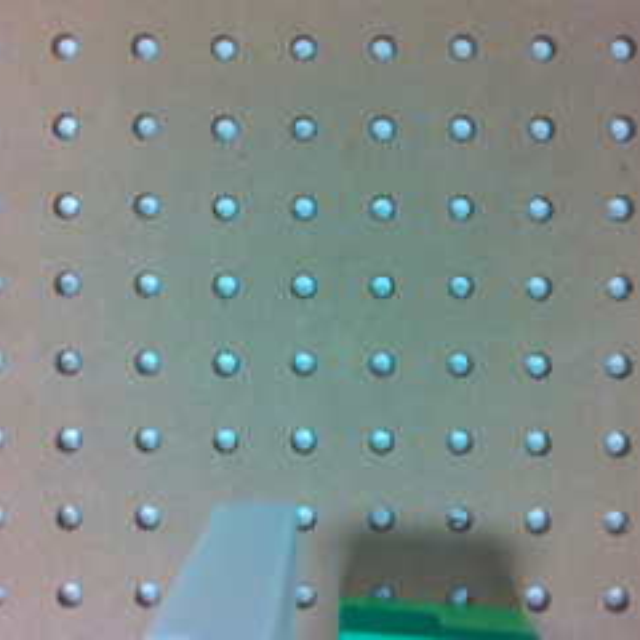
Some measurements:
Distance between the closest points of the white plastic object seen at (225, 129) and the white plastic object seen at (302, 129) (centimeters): 1.8
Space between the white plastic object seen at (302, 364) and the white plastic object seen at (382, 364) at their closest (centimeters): 1.8
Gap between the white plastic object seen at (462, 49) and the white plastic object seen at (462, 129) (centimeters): 1.8
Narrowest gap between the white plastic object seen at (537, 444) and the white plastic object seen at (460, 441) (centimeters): 1.8
